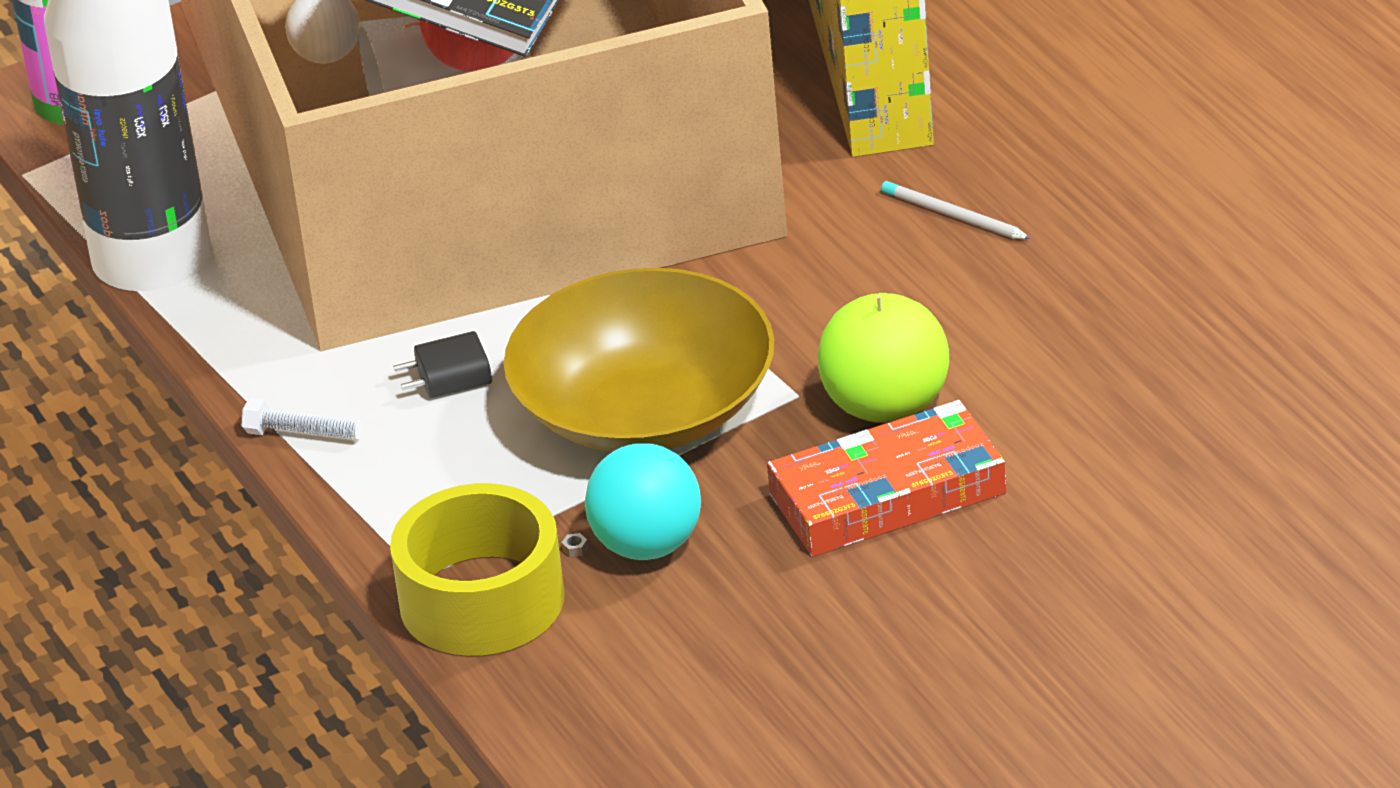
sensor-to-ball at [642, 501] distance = 2.9m
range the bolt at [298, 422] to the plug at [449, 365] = 0.1m
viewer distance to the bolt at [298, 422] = 3.0m
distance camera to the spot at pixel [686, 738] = 2.8m
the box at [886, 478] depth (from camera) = 2.9m
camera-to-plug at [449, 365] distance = 3.1m
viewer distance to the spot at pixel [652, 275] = 3.1m
